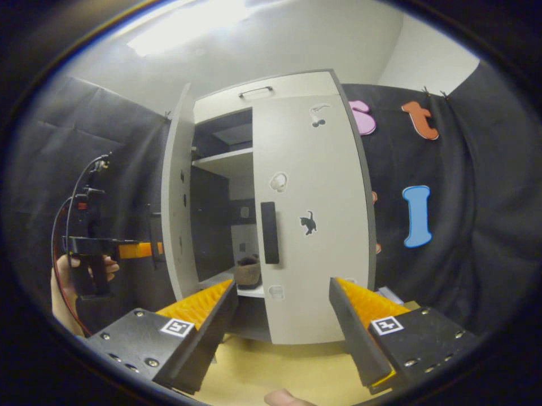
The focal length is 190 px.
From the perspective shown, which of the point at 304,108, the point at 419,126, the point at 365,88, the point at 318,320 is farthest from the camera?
the point at 365,88

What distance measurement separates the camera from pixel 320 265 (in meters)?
0.387

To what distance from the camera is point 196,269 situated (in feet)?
1.644

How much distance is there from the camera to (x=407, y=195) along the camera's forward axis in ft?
2.075

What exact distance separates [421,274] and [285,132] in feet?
3.107

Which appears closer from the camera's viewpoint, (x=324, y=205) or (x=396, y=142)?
(x=324, y=205)

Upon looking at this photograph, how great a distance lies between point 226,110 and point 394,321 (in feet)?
2.146

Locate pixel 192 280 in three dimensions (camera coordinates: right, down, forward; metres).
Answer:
(-0.236, 0.256, 0.453)

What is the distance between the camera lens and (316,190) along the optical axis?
1.331ft

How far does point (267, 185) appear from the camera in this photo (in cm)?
43.8

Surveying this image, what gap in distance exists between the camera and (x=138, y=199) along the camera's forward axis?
2.345 feet

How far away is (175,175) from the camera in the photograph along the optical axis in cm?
43.4

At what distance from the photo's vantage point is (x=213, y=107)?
0.532 m

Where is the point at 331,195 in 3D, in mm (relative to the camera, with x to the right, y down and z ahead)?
(138, -20, 395)

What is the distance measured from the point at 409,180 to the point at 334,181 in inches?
20.66

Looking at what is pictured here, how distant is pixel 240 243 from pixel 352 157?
1.945 feet

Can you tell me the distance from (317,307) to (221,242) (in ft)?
1.495

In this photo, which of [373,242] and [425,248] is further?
[425,248]

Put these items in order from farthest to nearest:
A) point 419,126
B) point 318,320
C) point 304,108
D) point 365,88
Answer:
point 365,88 > point 419,126 > point 304,108 > point 318,320

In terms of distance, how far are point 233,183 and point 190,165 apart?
27.2 centimetres

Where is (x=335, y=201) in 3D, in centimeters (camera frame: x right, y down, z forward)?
(14.5, -0.4, 39.2)

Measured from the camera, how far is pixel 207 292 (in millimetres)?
116
